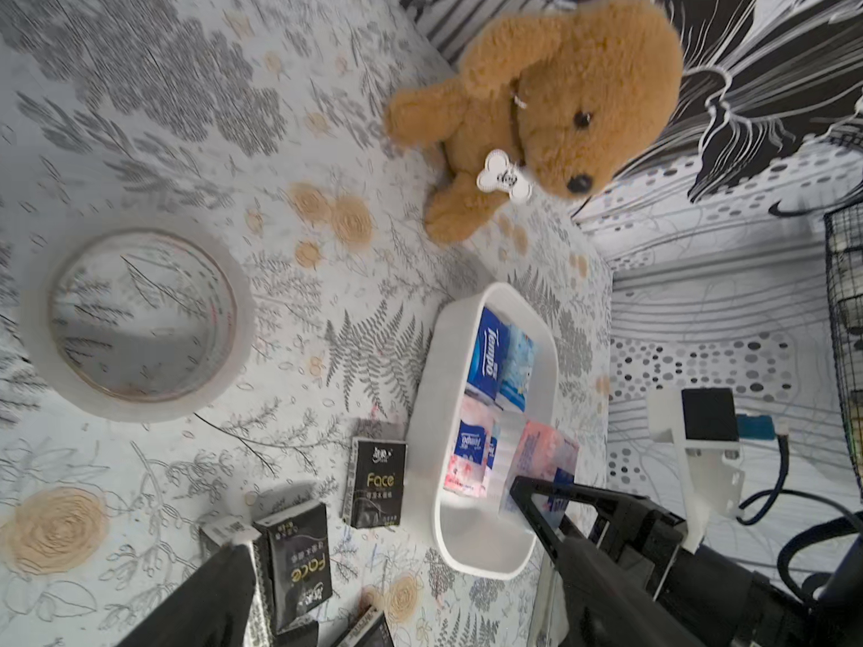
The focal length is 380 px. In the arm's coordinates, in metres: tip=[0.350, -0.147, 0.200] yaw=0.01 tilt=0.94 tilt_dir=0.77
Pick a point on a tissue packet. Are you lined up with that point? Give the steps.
Tissue packet: pixel (491, 338)
Where the gripper would land if lowered straight down: (175, 462)
Gap right in the picture ~ 0.241 m
Gap up in the picture ~ 0.085 m
Picture right, in the arm's axes = (cos(yaw), sin(yaw)) = (cos(0.01), sin(0.01)) = (1.000, 0.010)
Picture up, in the arm's axes = (-sin(yaw), cos(yaw)) = (-0.010, 1.000)
Move = gap right * picture right + gap up * picture up = 0.241 * (1.000, 0.010) + 0.085 * (-0.010, 1.000) = (0.240, 0.087) m
Goal = tip + move = (0.350, -0.147) + (0.240, 0.087) = (0.590, -0.060) m
Length of the move = sqrt(0.240**2 + 0.087**2) = 0.255 m
Lined up (within 0.02 m)? 0.255 >= 0.02, so no
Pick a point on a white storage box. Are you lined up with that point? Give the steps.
White storage box: pixel (484, 545)
Where the gripper would land if lowered straight down: (175, 462)
Gap right in the picture ~ 0.279 m
Gap up in the picture ~ -0.107 m
Picture right, in the arm's axes = (cos(yaw), sin(yaw)) = (cos(0.01), sin(0.01)) = (1.000, 0.010)
Picture up, in the arm's axes = (-sin(yaw), cos(yaw)) = (-0.010, 1.000)
Move = gap right * picture right + gap up * picture up = 0.279 * (1.000, 0.010) + (-0.107) * (-0.010, 1.000) = (0.280, -0.104) m
Goal = tip + move = (0.350, -0.147) + (0.280, -0.104) = (0.630, -0.251) m
Length of the move = sqrt(0.280**2 + (-0.104)**2) = 0.299 m
Lined up (within 0.02 m)? 0.299 >= 0.02, so no
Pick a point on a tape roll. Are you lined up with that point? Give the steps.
Tape roll: pixel (137, 312)
Where the gripper would land if lowered straight down: (175, 462)
Gap right in the picture ~ -0.024 m
Gap up in the picture ~ 0.081 m
Picture right, in the arm's axes = (cos(yaw), sin(yaw)) = (cos(0.01), sin(0.01)) = (1.000, 0.010)
Picture up, in the arm's axes = (-sin(yaw), cos(yaw)) = (-0.010, 1.000)
Move = gap right * picture right + gap up * picture up = -0.024 * (1.000, 0.010) + 0.081 * (-0.010, 1.000) = (-0.025, 0.081) m
Goal = tip + move = (0.350, -0.147) + (-0.025, 0.081) = (0.325, -0.066) m
Length of the move = sqrt((-0.025)**2 + 0.081**2) = 0.085 m
Lined up (within 0.02 m)? 0.085 >= 0.02, so no
